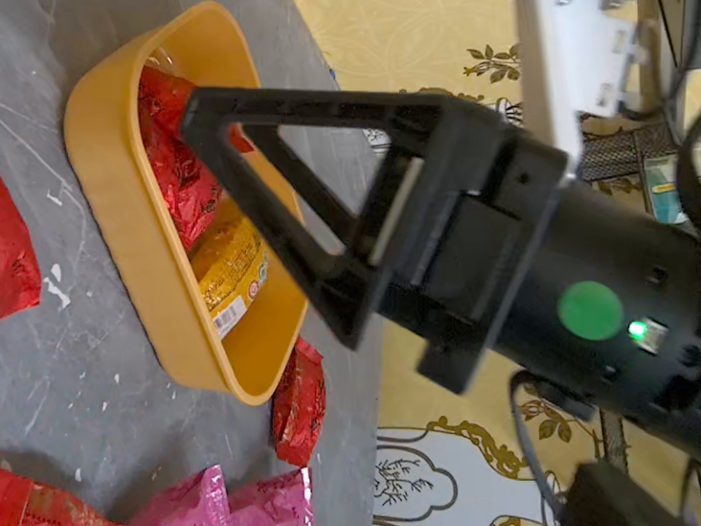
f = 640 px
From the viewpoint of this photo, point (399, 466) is 93.5 cm away.
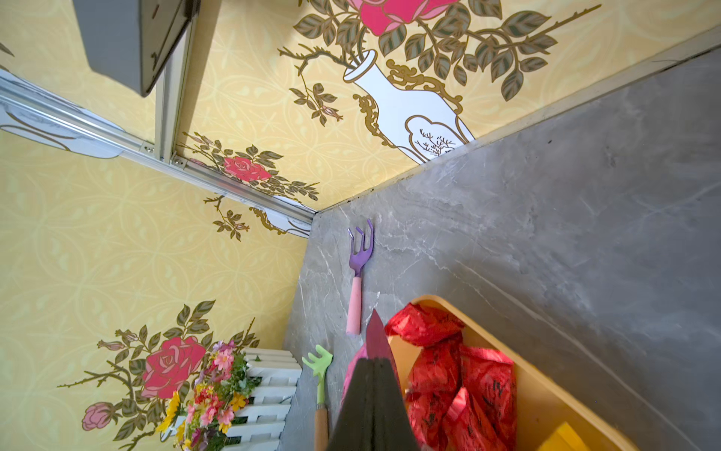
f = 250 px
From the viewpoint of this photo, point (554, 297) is 26.1 cm away.
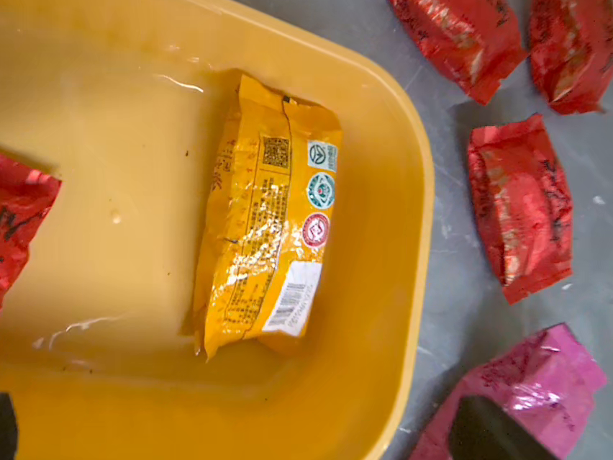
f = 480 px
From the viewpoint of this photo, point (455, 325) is 32.4 cm away.
